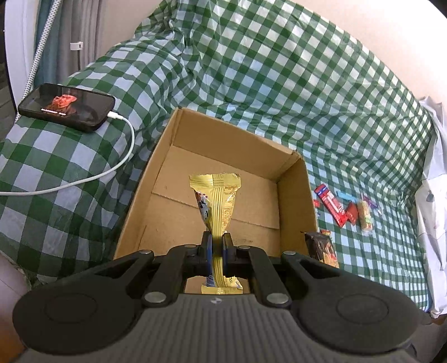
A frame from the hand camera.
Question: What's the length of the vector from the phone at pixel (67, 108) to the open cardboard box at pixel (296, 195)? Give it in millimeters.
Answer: roughly 432 mm

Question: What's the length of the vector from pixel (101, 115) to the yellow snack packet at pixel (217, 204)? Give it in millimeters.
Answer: roughly 214 mm

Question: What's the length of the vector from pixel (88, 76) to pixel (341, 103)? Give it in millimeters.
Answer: roughly 726 mm

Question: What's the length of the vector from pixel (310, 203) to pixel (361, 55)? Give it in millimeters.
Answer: roughly 581 mm

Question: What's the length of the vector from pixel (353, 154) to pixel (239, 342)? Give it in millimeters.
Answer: roughly 835 mm

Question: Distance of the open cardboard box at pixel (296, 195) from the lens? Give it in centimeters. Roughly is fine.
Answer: roughly 40 cm

